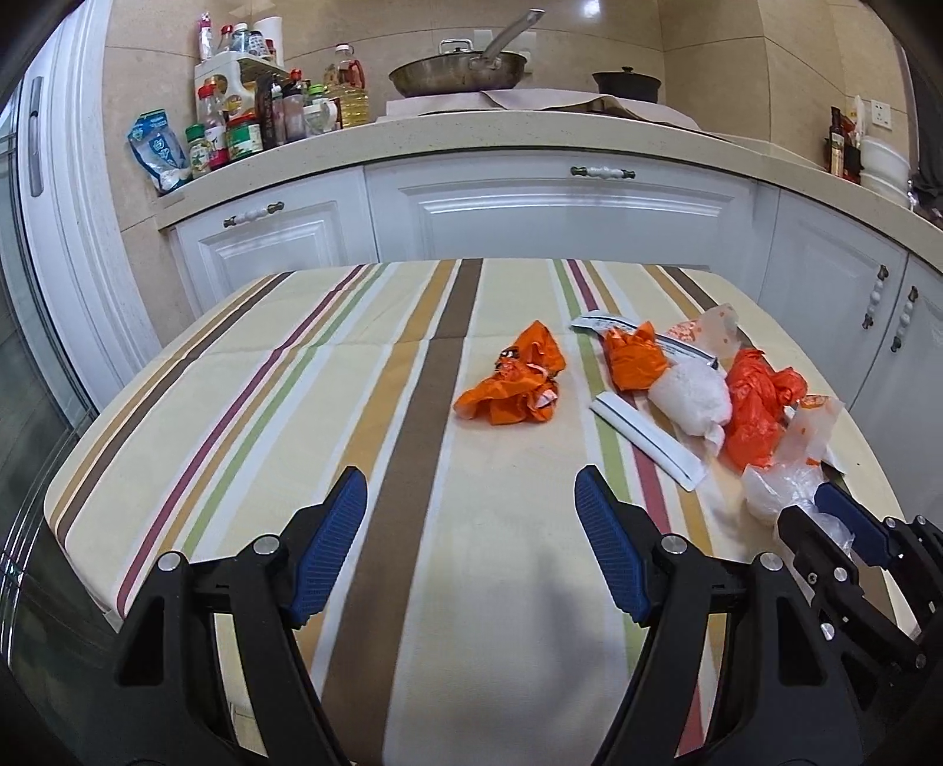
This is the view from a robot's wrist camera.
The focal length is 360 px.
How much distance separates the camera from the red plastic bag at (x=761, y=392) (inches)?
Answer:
Roughly 6.8in from the viewpoint.
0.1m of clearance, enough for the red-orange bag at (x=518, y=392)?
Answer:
Yes
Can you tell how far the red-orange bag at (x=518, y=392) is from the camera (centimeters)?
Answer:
Estimated at 20.7cm.
